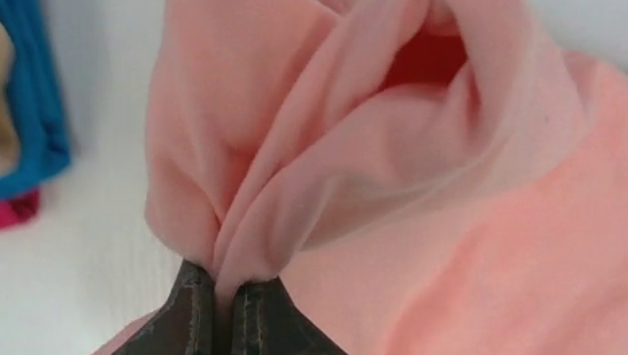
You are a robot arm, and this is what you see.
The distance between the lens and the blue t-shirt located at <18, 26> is 25 cm.
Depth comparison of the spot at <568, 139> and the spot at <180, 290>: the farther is the spot at <568, 139>.
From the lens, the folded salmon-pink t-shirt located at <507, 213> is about 23 cm away.
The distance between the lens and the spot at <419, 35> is 15 cm.
